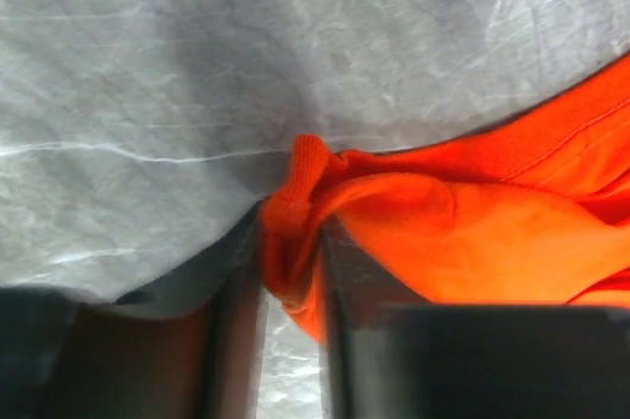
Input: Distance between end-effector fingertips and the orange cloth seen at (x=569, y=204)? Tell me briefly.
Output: The orange cloth seen at (x=569, y=204) sits 100 mm from the gripper's fingertips.
